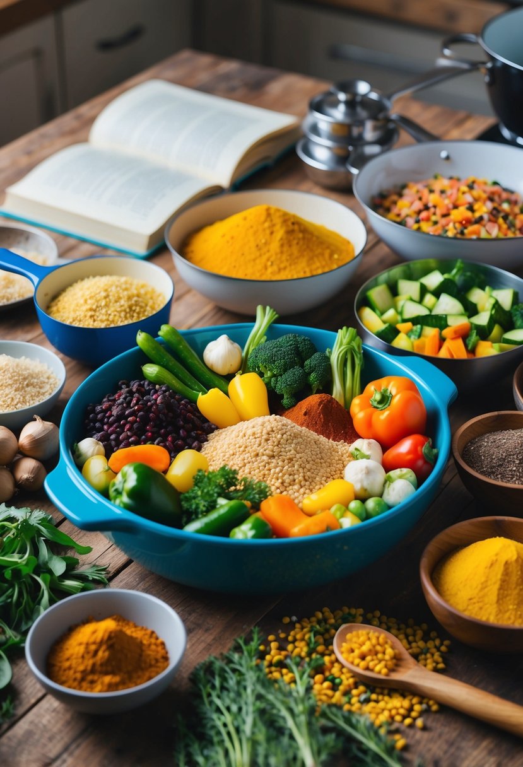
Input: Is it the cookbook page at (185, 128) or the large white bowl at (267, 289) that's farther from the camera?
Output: The cookbook page.
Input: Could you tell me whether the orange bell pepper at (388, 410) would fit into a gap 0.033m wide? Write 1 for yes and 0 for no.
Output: 0
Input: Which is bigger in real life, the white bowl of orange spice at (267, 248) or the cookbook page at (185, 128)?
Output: The cookbook page.
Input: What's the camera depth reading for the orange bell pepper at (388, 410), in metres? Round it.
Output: Approximately 1.3m.
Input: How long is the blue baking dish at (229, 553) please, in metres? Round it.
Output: Approximately 0.3m.
